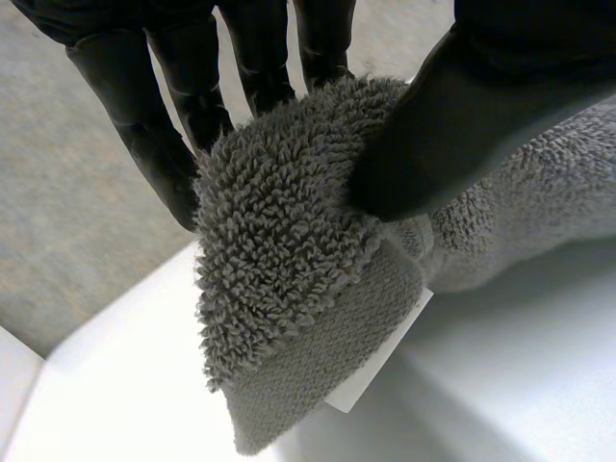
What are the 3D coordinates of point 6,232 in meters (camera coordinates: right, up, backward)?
(-0.459, 0.003, -0.567)

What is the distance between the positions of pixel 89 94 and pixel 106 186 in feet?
0.458

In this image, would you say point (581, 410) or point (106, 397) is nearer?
point (581, 410)

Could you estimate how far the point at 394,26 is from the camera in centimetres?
74.3

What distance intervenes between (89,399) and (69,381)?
97mm

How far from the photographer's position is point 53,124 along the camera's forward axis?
55.9 centimetres

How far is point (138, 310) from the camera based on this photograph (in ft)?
1.795

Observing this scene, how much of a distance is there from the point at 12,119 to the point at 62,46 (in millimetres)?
128

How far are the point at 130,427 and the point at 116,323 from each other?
24.9cm

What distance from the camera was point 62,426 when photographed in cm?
40.4

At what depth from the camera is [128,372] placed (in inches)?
16.21

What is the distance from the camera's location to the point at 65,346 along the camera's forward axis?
0.596 metres

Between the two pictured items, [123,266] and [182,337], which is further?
[123,266]

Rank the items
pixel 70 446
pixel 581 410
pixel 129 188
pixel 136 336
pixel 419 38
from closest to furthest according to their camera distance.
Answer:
pixel 581 410
pixel 70 446
pixel 136 336
pixel 129 188
pixel 419 38

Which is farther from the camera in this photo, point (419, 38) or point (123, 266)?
point (419, 38)

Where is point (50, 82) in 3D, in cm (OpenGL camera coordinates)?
(-37.6, 22.1, -54.5)

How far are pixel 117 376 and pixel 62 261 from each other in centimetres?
28.8

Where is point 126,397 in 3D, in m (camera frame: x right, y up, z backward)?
(-0.183, -0.164, -0.377)

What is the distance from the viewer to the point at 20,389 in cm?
52.2

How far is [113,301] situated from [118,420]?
33.8 cm

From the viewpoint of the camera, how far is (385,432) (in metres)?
0.219

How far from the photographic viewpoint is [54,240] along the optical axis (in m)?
0.595

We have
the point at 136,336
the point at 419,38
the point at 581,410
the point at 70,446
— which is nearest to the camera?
the point at 581,410
